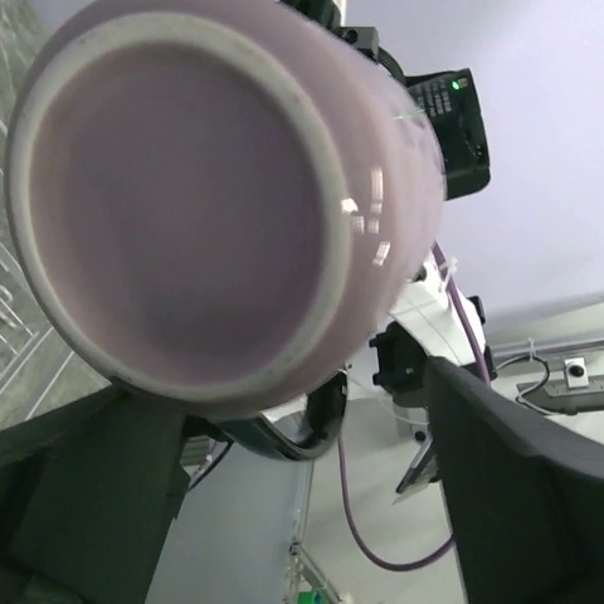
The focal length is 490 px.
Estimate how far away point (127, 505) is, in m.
0.103
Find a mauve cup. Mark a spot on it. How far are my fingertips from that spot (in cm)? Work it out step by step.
Where the fingertips would meet: pixel (305, 363), depth ≈ 14.9 cm
Mauve cup: pixel (224, 183), depth ≈ 8.4 cm
Ahead = object depth - fingertip depth = 8.4 - 14.9 = -6.5 cm
Right of the fingertips ≈ -1.1 cm
Down from the fingertips ≈ -3.9 cm
Distance = sqrt(ahead^2 + right^2 + down^2) = sqrt((-6.5)^2 + (-1.1)^2 + (-3.9)^2) = 7.7 cm
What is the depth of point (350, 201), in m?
0.078
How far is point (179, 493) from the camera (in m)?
0.701
